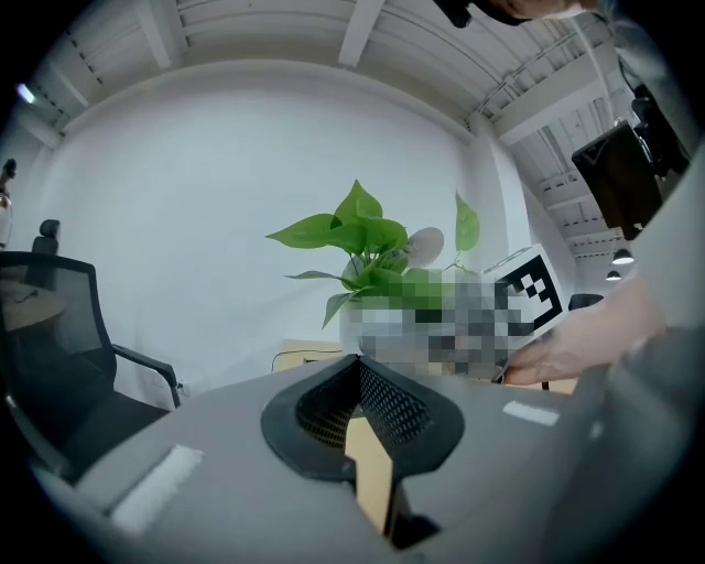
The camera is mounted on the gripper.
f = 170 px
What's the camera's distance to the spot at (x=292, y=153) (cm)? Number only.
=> 72.9
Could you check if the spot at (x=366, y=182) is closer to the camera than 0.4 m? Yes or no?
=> No
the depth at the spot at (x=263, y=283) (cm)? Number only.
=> 69.0
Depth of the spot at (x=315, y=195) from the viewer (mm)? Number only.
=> 767
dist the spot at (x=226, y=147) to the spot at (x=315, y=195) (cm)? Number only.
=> 59.6
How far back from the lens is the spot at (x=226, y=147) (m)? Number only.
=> 0.618
